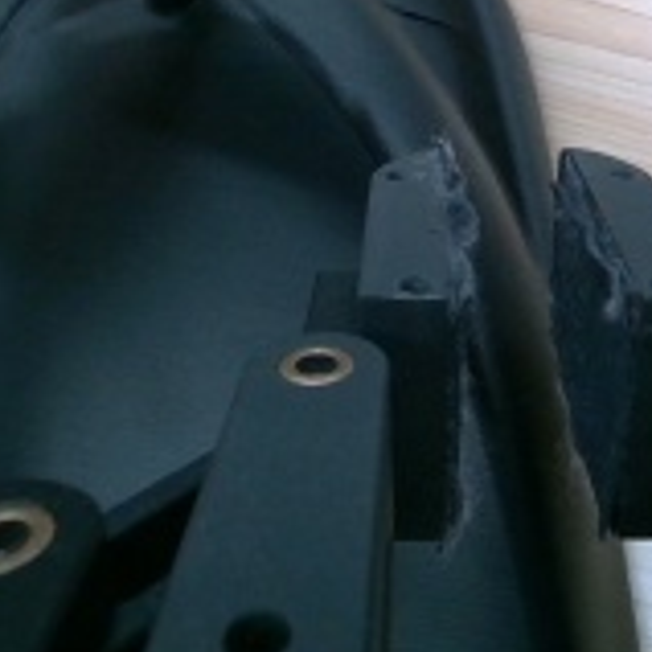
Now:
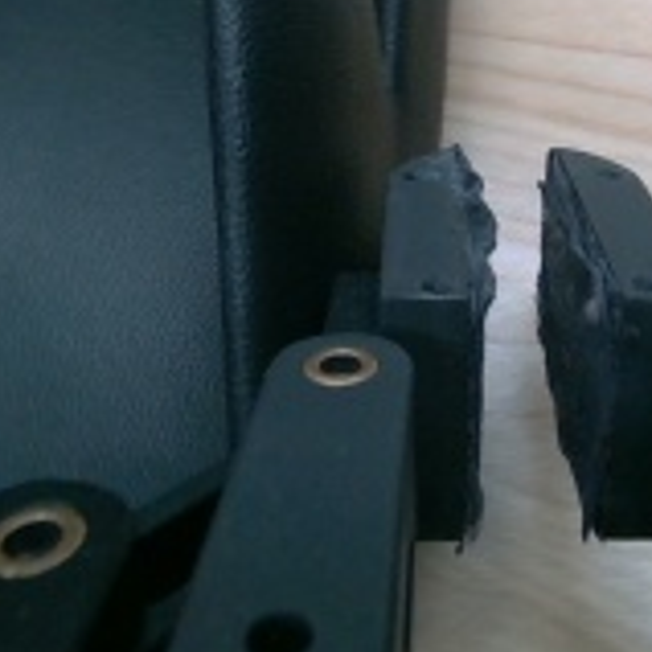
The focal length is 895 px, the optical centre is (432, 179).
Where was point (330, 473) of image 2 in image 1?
on the gripper
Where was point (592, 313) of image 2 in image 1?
on the gripper
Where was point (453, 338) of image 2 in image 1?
on the gripper
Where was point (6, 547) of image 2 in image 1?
on the gripper
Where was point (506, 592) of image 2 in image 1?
out of view
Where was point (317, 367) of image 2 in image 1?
on the gripper
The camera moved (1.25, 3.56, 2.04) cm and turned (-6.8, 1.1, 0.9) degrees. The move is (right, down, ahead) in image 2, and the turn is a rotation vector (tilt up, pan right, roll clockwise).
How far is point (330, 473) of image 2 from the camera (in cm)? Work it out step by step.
Same point in image 1: it moves with the camera, so can't triangulate
Depth: about 5.9 cm
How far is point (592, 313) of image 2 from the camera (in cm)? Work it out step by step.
Same point in image 1: it moves with the camera, so can't triangulate
Depth: about 7.8 cm
